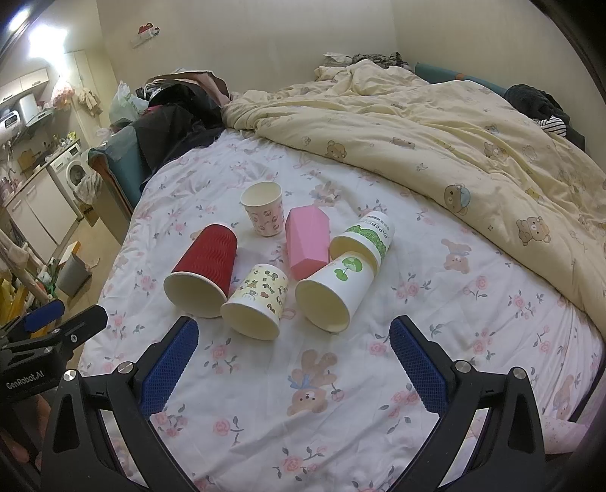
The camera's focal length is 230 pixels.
Input: If this photo were rotated 90 degrees clockwise, would the red ribbed cup near (204, 271) end up below or above the green-leaf cup near (335, 289)?
Output: above
Input: Does the left side of the frame lie nearer to the red ribbed cup near (204, 271) than the right side does?
Output: yes
